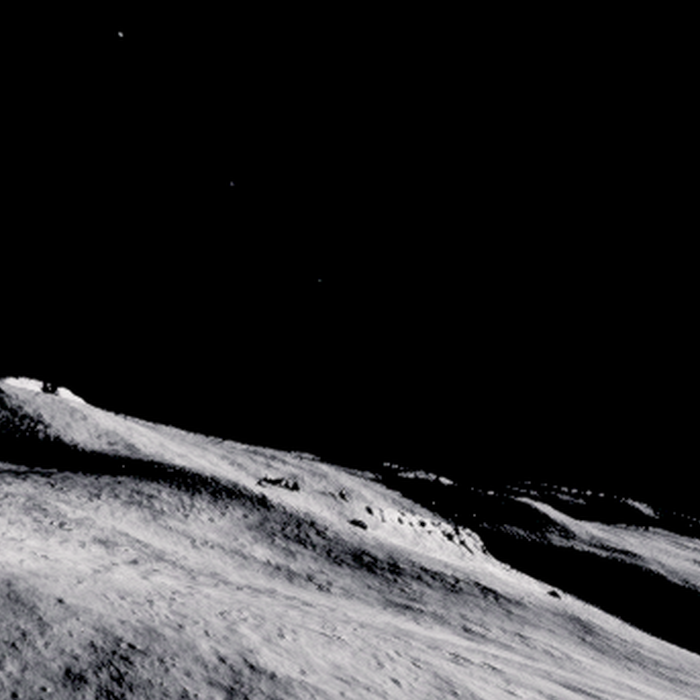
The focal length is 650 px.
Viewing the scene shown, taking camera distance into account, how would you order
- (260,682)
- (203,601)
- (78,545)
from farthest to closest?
(78,545) > (203,601) > (260,682)

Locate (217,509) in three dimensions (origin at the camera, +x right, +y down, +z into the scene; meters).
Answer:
(-15.30, 19.42, 74.40)

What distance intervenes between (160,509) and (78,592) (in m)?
52.3

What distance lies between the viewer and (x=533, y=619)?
56.5 meters

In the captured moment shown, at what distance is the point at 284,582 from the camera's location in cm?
4814

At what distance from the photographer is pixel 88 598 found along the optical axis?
15.0 meters

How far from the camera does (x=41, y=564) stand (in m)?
17.9

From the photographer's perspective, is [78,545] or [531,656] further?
[531,656]

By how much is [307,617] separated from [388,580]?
39483 millimetres

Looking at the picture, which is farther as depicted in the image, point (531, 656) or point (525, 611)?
point (525, 611)

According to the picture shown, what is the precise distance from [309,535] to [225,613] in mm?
57025

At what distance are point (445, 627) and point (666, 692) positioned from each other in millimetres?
15160

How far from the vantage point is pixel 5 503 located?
4282 cm

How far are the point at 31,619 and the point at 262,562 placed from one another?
147ft

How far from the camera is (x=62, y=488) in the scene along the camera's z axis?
6239 cm

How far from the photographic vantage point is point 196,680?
1174 cm

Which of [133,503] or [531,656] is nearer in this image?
[531,656]

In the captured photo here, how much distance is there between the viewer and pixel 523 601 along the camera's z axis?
209 ft

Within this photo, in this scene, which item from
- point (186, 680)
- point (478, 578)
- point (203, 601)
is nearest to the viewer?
point (186, 680)

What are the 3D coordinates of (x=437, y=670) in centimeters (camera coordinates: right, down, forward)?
(250, 928, 1757)

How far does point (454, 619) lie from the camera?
4910cm

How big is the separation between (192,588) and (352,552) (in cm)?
4899

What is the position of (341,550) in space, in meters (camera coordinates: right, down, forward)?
(-0.84, 22.83, 69.70)
